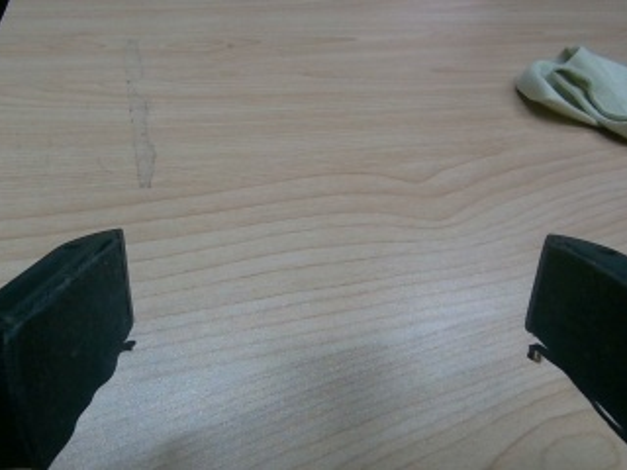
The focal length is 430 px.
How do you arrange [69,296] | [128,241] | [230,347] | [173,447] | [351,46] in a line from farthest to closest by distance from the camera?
[351,46] → [128,241] → [230,347] → [173,447] → [69,296]

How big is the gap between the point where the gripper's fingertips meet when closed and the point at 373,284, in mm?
46

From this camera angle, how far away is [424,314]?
0.488 ft

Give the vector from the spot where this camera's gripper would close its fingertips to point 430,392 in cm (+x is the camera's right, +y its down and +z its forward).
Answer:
(3.1, 4.0, 1.5)

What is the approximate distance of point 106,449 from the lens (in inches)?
4.16

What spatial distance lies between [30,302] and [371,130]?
0.20 metres

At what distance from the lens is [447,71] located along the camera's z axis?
29.5 cm

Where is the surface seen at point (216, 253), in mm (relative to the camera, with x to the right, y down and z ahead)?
(-36, 7, 156)

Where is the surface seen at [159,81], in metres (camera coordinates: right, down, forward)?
(-0.090, -0.090, 0.243)

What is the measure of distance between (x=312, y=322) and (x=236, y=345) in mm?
26

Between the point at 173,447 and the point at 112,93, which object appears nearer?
the point at 173,447

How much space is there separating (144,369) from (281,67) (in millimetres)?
212

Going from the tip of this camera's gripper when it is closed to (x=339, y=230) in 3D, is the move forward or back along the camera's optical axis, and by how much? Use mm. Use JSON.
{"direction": "forward", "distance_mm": 59}

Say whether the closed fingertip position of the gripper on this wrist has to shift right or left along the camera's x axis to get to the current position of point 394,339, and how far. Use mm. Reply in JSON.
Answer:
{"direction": "right", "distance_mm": 23}

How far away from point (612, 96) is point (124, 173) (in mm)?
282

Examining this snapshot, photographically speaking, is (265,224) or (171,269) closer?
(171,269)

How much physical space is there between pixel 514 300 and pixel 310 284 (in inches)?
2.94

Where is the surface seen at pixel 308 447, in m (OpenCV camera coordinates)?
(-0.001, 0.057, 0.113)

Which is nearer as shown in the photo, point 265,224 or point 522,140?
point 265,224

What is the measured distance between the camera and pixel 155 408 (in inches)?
4.51

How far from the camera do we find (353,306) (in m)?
0.15

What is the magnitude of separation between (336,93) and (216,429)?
0.20 m

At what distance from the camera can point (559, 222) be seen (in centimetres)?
19.3

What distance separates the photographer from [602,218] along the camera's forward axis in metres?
0.20

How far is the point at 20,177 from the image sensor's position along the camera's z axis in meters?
0.17

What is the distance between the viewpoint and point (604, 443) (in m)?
0.12

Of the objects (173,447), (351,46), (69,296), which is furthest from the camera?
(351,46)
